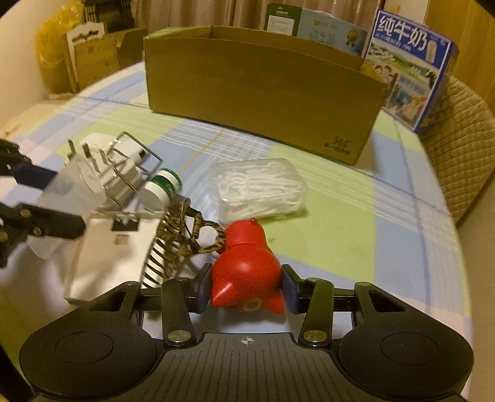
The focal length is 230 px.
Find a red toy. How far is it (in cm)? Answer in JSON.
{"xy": [246, 272], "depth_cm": 11.6}
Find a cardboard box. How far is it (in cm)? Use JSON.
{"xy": [303, 94], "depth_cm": 24.6}
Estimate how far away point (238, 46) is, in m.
0.222
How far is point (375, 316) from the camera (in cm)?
6.1
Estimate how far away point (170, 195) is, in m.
0.198
